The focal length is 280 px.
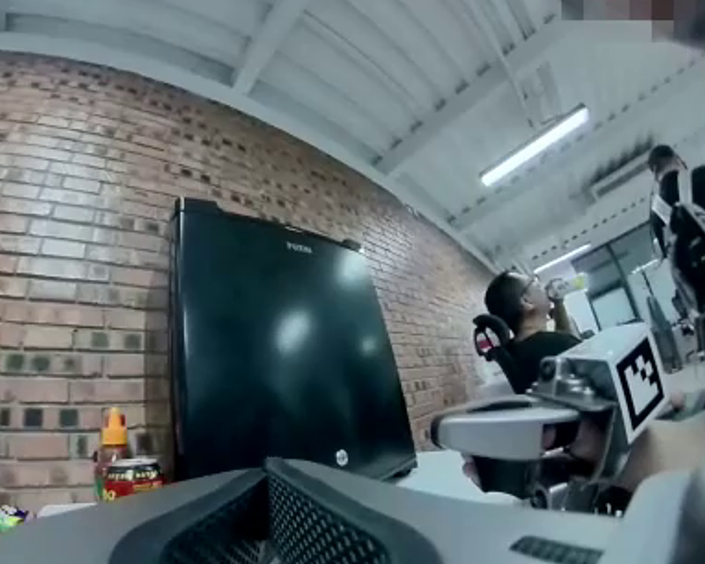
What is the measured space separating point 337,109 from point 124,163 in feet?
5.708

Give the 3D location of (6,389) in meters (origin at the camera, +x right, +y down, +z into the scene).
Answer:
(-0.661, 0.189, 0.240)

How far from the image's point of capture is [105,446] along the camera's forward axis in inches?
7.91

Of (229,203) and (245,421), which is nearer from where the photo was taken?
(245,421)

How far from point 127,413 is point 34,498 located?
0.280 meters

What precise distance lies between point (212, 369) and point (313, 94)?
217.2cm

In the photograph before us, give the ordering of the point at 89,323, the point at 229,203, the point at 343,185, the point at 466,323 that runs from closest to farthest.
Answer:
the point at 89,323 → the point at 229,203 → the point at 343,185 → the point at 466,323

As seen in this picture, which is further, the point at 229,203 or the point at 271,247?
the point at 229,203

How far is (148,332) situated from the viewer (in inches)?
19.05

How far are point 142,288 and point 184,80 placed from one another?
1298 millimetres

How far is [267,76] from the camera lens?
5.381 feet

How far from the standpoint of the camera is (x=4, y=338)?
0.274 metres

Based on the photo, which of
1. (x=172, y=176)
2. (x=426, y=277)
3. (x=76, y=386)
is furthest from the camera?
(x=426, y=277)

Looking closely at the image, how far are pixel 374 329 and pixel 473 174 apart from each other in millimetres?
3089

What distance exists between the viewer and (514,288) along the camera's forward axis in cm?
107.0

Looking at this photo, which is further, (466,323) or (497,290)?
(466,323)

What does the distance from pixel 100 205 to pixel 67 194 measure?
4.22 inches

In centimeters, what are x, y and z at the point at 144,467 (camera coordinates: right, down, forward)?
(-19.0, 17.8, 17.7)

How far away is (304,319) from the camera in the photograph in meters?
0.417

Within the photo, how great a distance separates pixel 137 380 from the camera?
1.568ft

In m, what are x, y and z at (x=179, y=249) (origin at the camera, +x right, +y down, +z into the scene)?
(-0.227, -0.051, 0.326)

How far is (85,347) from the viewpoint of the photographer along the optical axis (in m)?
0.417

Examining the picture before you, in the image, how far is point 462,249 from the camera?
3460 mm
